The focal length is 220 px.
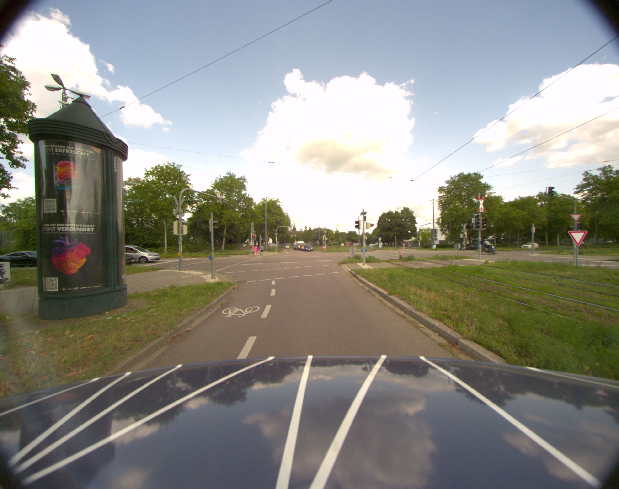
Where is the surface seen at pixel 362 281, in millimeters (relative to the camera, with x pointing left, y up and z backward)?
(-2063, -1376, -8585)

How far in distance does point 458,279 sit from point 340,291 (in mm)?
5594

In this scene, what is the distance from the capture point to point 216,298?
6.75 meters

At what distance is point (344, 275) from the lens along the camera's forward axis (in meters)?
11.3

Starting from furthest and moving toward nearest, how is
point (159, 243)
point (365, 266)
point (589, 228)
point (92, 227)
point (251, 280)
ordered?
point (589, 228)
point (159, 243)
point (365, 266)
point (251, 280)
point (92, 227)

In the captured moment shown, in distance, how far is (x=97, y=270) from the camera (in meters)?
5.18

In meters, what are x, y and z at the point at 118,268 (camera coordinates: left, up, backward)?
(5.03, -0.55, -5.68)

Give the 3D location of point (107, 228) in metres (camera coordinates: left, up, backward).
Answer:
(5.00, 0.45, -5.33)

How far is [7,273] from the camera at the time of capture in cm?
886

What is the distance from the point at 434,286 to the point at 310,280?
5016mm

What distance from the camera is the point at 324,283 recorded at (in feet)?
30.3

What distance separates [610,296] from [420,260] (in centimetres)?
1258

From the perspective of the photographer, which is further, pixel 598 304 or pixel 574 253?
pixel 574 253

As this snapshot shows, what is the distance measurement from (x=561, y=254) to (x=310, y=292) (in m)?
31.5

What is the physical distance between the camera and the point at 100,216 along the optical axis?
5.22 meters

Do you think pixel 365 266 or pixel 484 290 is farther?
pixel 365 266

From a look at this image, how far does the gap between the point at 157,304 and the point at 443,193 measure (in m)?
62.3

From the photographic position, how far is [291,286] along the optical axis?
8882 millimetres

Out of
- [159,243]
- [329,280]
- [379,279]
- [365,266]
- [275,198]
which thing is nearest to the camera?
[379,279]

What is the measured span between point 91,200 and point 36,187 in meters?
0.95

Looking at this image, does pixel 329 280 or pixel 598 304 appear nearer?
pixel 598 304

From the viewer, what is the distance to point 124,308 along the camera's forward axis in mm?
6021

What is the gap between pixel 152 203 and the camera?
102 feet
